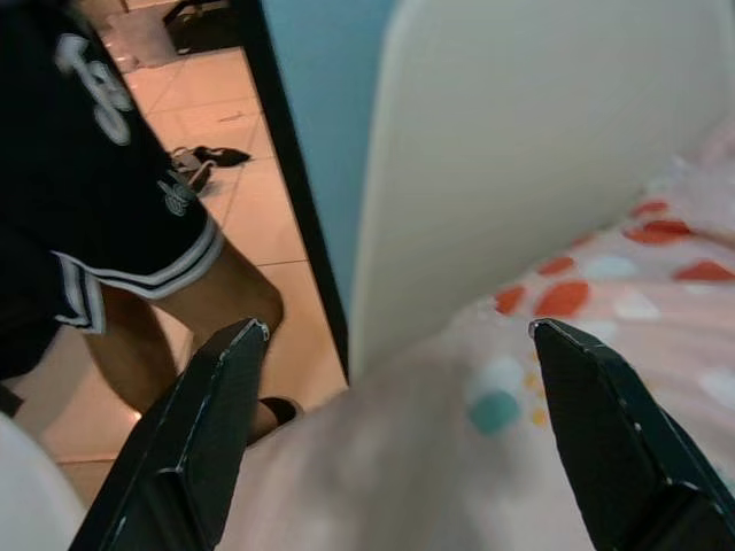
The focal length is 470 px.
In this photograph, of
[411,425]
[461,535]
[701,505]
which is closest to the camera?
[701,505]

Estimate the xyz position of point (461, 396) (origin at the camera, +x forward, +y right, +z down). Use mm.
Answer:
(232, 44, 62)

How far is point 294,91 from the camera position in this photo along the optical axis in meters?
0.33

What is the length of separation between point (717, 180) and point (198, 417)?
0.34 metres

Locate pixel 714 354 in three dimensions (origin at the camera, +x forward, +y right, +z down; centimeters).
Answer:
(20.0, 14.6, 3.5)

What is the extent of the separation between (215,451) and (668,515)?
0.07 metres

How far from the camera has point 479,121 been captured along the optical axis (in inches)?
11.15

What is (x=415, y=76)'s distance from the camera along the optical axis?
0.899 feet

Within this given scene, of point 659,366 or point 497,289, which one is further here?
point 497,289

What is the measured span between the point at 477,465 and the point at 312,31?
0.893 feet

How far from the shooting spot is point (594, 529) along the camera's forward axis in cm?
8.4

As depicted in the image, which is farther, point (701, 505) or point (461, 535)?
point (461, 535)

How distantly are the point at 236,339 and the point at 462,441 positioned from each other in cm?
14.9

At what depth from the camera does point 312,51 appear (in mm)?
312

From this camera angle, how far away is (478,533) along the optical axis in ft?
0.61

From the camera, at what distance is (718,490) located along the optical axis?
65mm

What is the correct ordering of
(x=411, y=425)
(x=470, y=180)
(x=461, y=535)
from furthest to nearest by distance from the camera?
(x=470, y=180) > (x=411, y=425) > (x=461, y=535)

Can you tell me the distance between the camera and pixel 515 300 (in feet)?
1.01

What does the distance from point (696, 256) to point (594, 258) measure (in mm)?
57

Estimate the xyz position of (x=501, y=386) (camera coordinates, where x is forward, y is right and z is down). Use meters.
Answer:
(0.222, 0.061, 0.054)

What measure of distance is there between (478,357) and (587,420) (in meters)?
0.16

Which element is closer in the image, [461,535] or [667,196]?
[461,535]

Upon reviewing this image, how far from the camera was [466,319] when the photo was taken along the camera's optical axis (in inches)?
12.58
